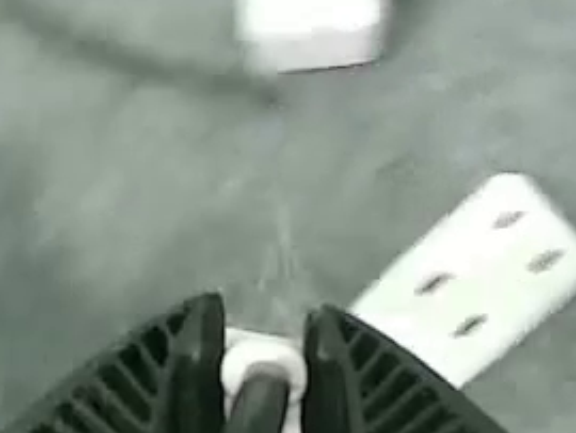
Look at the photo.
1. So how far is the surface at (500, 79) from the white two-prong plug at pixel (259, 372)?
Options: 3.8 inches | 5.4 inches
5.4 inches
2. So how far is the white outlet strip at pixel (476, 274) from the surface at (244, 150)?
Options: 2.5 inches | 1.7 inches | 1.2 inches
2.5 inches
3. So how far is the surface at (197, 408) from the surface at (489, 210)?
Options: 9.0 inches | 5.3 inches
5.3 inches
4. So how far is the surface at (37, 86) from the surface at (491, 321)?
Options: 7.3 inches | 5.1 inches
5.1 inches
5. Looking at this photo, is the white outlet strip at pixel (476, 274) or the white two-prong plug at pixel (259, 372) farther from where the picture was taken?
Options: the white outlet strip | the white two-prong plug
the white outlet strip
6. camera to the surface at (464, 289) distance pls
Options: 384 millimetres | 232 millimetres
232 millimetres
